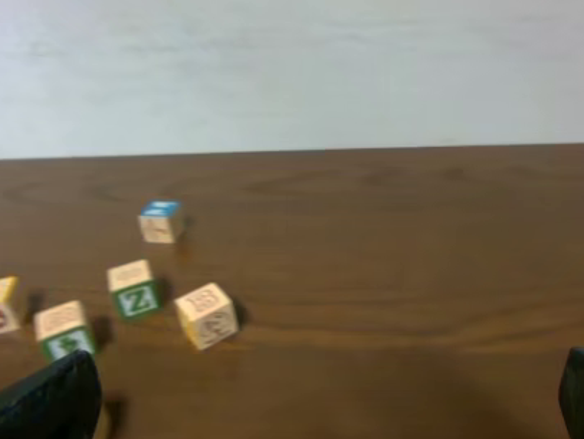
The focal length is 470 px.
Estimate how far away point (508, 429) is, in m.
0.262
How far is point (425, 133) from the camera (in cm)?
58.0
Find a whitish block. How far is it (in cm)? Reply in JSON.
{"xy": [207, 320], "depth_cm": 31.9}
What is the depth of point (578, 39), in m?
0.512
